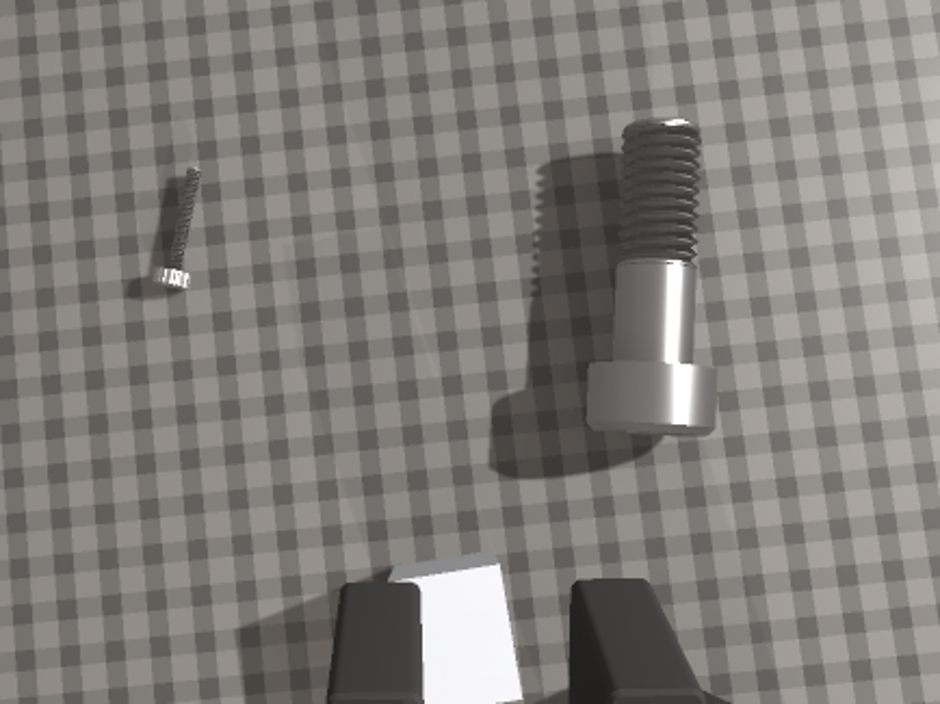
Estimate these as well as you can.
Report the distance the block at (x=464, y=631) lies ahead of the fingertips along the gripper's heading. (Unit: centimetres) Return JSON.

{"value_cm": 10}

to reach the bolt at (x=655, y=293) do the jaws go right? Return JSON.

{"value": true}

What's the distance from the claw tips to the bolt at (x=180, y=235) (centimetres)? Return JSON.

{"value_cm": 18}

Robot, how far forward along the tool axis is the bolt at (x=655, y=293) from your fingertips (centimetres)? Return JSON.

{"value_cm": 13}

